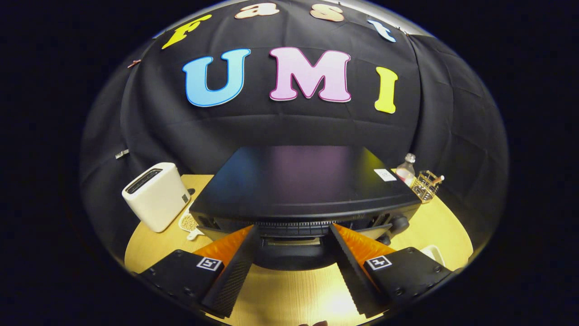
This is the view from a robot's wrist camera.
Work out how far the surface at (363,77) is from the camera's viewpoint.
It's 0.53 m away.

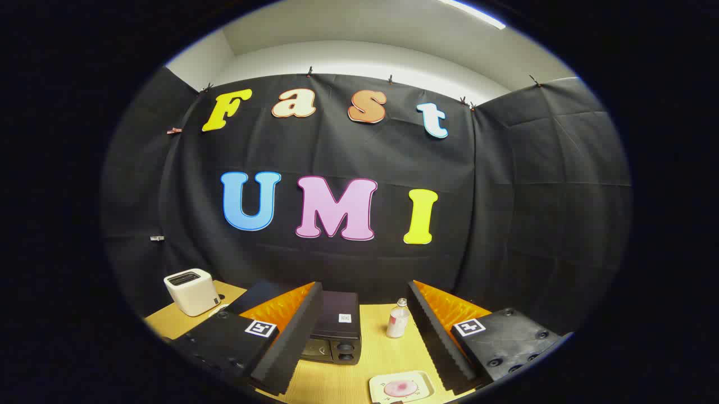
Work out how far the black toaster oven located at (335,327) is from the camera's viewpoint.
It's 0.32 m away.

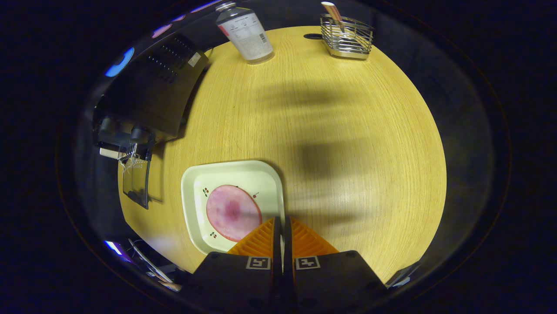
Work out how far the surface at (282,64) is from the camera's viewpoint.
It's 0.18 m away.

